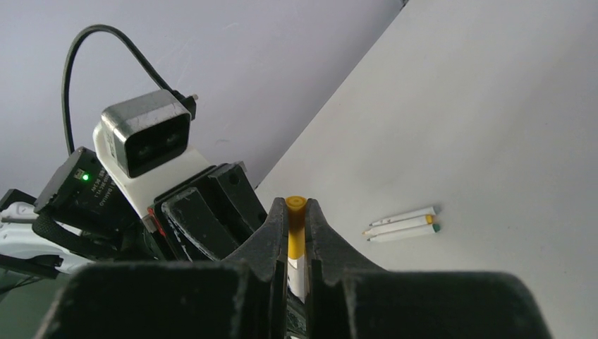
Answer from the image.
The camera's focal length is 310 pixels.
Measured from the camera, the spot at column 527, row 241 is thirty-five centimetres away.
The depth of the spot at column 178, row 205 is eighteen centimetres.
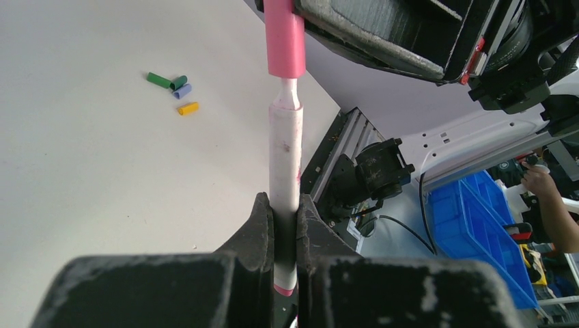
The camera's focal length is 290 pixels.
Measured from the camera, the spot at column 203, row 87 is forty-seven centimetres away.
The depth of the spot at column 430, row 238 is seventy centimetres.
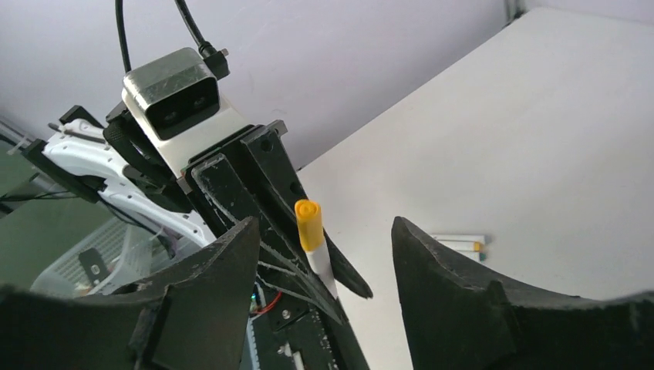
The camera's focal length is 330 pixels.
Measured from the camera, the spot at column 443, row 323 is eight centimetres away.
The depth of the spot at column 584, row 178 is forty-five centimetres.
